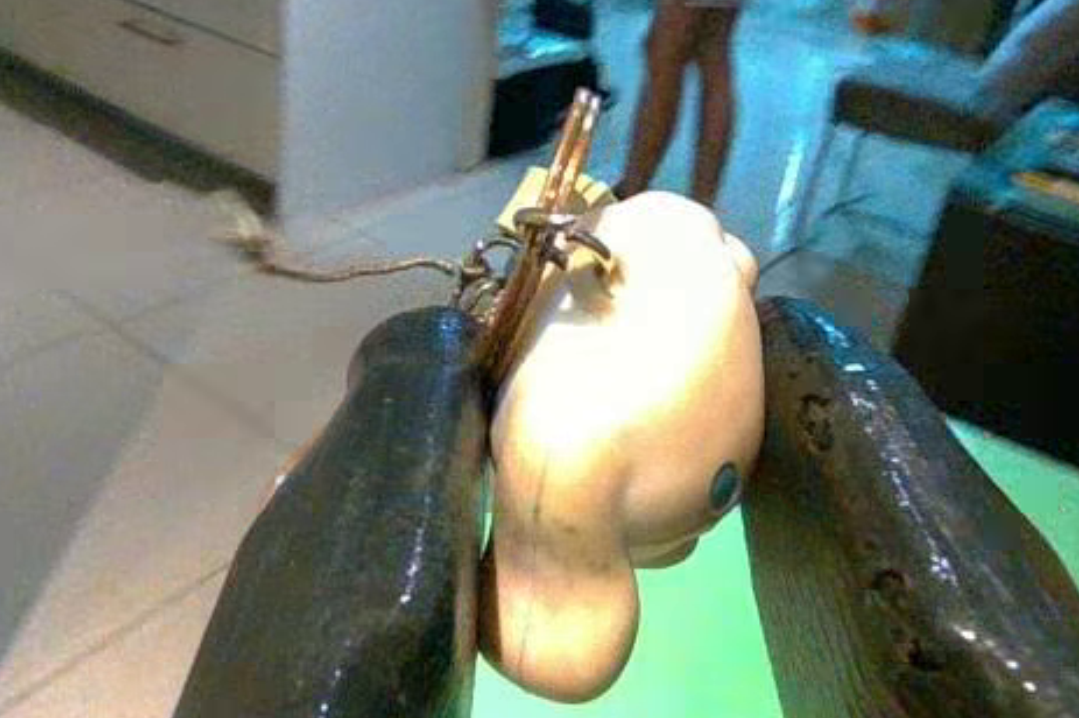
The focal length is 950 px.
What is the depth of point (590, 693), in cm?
7.8
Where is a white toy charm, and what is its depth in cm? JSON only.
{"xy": [625, 432], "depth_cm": 7.4}
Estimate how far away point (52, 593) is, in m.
0.960
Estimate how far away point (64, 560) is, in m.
0.995
